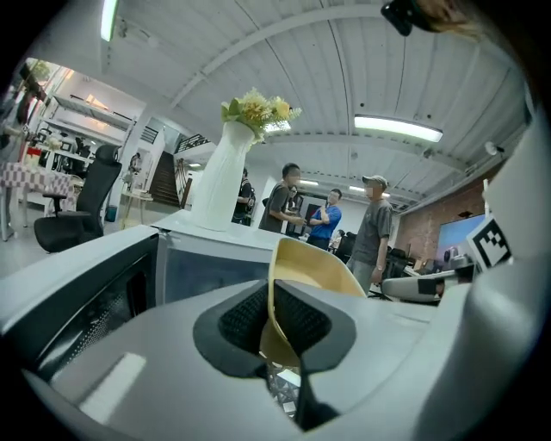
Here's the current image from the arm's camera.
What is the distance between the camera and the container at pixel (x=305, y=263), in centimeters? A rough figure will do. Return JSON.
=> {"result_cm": 19}
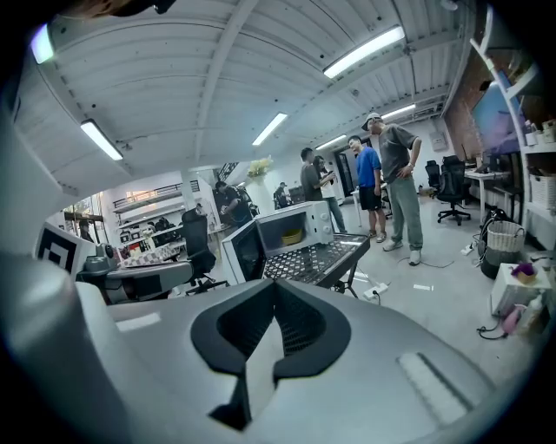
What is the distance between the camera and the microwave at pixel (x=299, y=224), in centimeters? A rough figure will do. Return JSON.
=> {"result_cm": 90}
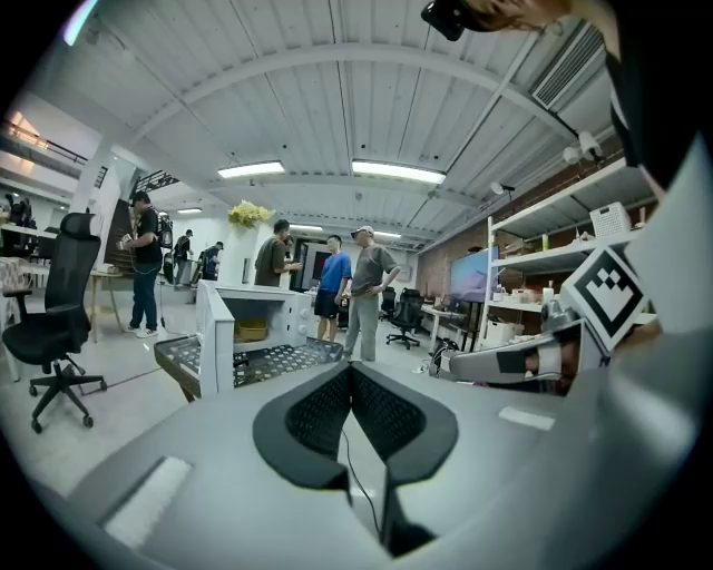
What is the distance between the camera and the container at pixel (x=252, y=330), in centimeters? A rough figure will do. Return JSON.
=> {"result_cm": 58}
